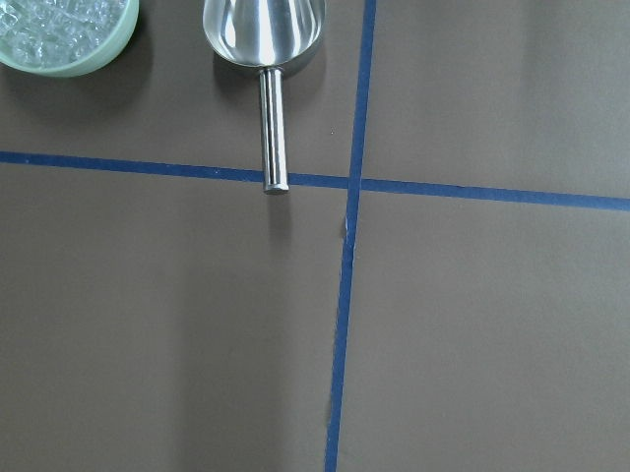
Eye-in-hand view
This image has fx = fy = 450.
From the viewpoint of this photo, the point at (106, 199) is 0.393 meters away.
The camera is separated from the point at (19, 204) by 0.396 meters.
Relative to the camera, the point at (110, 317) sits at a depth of 0.389 meters.
